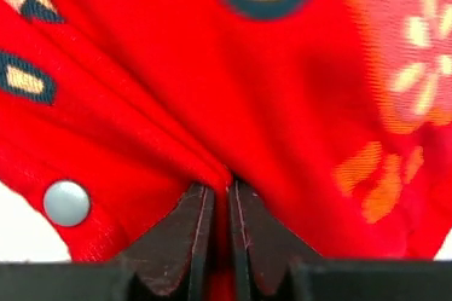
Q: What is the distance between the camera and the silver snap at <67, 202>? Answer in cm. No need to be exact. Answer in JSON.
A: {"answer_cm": 14}
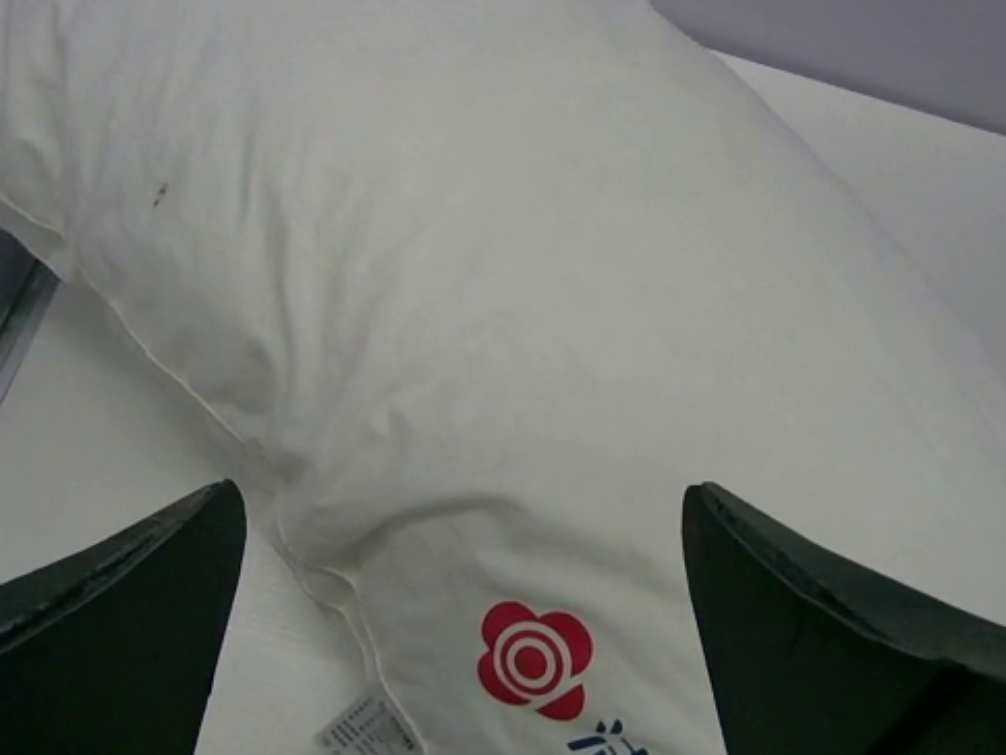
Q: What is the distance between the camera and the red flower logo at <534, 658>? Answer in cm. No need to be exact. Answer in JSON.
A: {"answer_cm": 28}
